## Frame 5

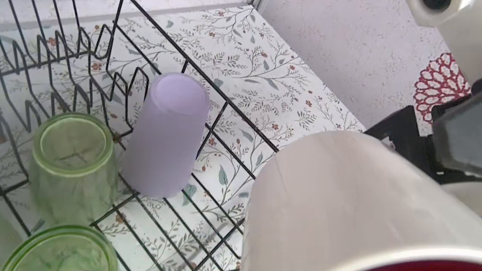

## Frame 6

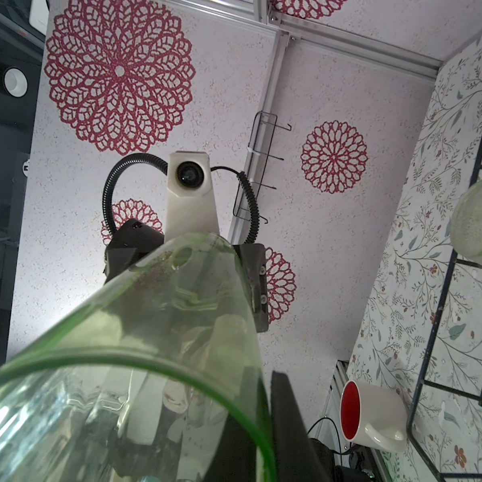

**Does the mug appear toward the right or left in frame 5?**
right

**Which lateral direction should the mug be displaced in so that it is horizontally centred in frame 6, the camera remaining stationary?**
left

